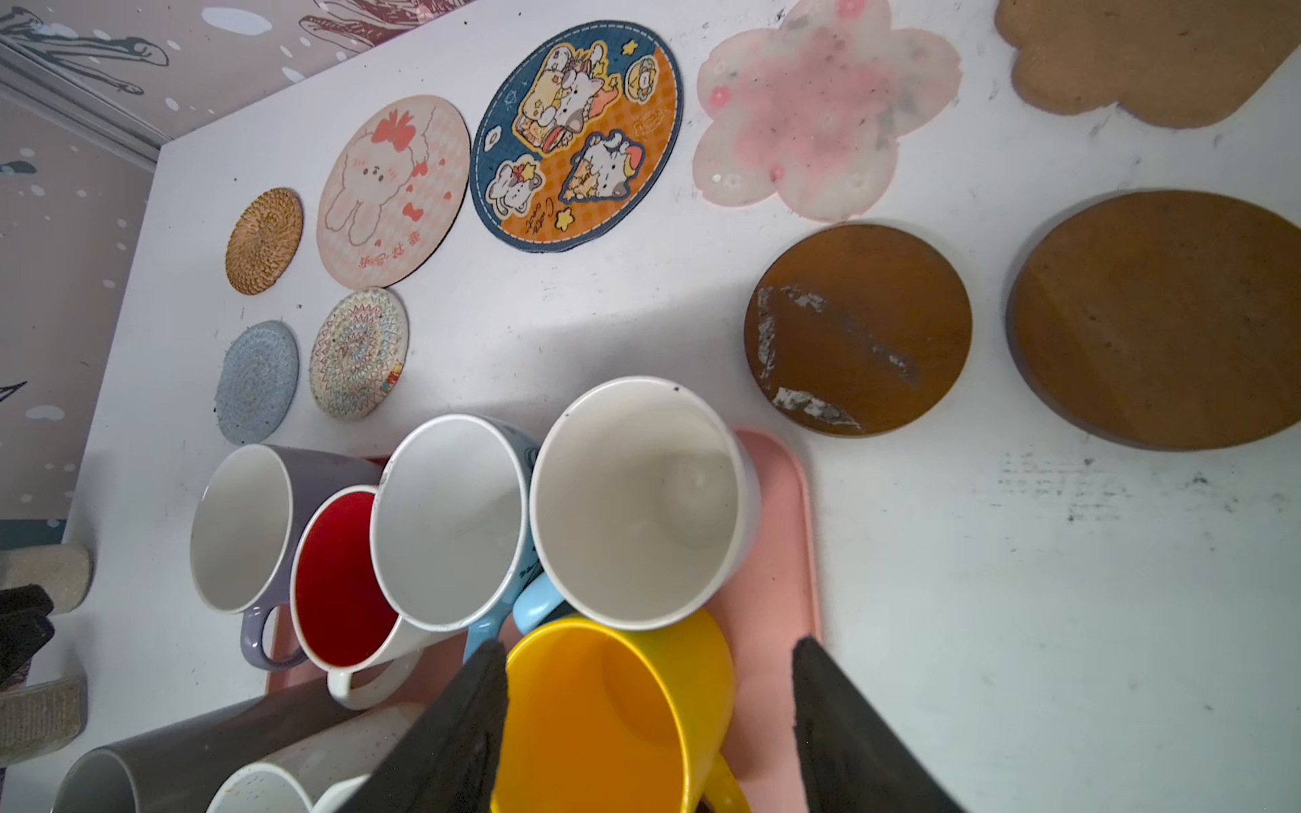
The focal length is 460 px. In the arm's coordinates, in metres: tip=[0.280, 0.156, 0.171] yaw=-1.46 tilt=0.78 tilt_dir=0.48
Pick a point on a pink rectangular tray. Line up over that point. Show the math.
Pink rectangular tray: pixel (761, 608)
Spot straight below the gripper: (751, 583)
Offset right in the image ≈ 0.005 m
Offset up in the image ≈ -0.011 m
Image right, in the arm's axes = (cos(yaw), sin(yaw)) = (cos(-1.46), sin(-1.46)) = (0.111, -0.994)
Image up, in the arm's axes = (-sin(yaw), cos(yaw)) = (0.994, 0.111)
Move = offset right × image right + offset up × image up = 0.005 × (0.111, -0.994) + (-0.011) × (0.994, 0.111) = (-0.010, -0.006) m
Target = tip + move = (0.280, 0.156) + (-0.010, -0.006) = (0.270, 0.150) m
Length of the move = √((-0.010)² + (-0.006)²) = 0.012 m
Lined up before the move (within 0.02 m)? 0.012 < 0.02, so yes
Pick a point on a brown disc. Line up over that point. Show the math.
Brown disc: pixel (860, 309)
Spot straight below the gripper: (751, 583)
Offset right in the image ≈ 0.065 m
Offset up in the image ≈ 0.131 m
Image right, in the arm's axes = (cos(yaw), sin(yaw)) = (cos(-1.46), sin(-1.46)) = (0.111, -0.994)
Image up, in the arm's axes = (-sin(yaw), cos(yaw)) = (0.994, 0.111)
Move = offset right × image right + offset up × image up = 0.065 × (0.111, -0.994) + 0.131 × (0.994, 0.111) = (0.137, -0.050) m
Target = tip + move = (0.280, 0.156) + (0.137, -0.050) = (0.417, 0.106) m
Length of the move = √(0.137² + (-0.050)²) = 0.146 m
Lined up before the move (within 0.02 m)? 0.146 ≥ 0.02, so no
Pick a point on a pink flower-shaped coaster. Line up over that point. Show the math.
Pink flower-shaped coaster: pixel (815, 89)
Spot straight below the gripper: (751, 583)
Offset right in the image ≈ 0.054 m
Offset up in the image ≈ 0.273 m
Image right, in the arm's axes = (cos(yaw), sin(yaw)) = (cos(-1.46), sin(-1.46)) = (0.111, -0.994)
Image up, in the arm's axes = (-sin(yaw), cos(yaw)) = (0.994, 0.111)
Move = offset right × image right + offset up × image up = 0.054 × (0.111, -0.994) + 0.273 × (0.994, 0.111) = (0.277, -0.023) m
Target = tip + move = (0.280, 0.156) + (0.277, -0.023) = (0.557, 0.133) m
Length of the move = √(0.277² + (-0.023)²) = 0.278 m
Lined up before the move (within 0.02 m)? 0.278 ≥ 0.02, so no
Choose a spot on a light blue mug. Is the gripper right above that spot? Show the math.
Light blue mug: pixel (454, 554)
Spot straight below the gripper: (751, 583)
Offset right in the image ≈ -0.131 m
Offset up in the image ≈ 0.014 m
Image right, in the arm's axes = (cos(yaw), sin(yaw)) = (cos(-1.46), sin(-1.46)) = (0.111, -0.994)
Image up, in the arm's axes = (-sin(yaw), cos(yaw)) = (0.994, 0.111)
Move = offset right × image right + offset up × image up = -0.131 × (0.111, -0.994) + 0.014 × (0.994, 0.111) = (-0.001, 0.132) m
Target = tip + move = (0.280, 0.156) + (-0.001, 0.132) = (0.279, 0.288) m
Length of the move = √((-0.001)² + 0.132²) = 0.132 m
Lined up (within 0.02 m)? 0.132 ≥ 0.02, so no
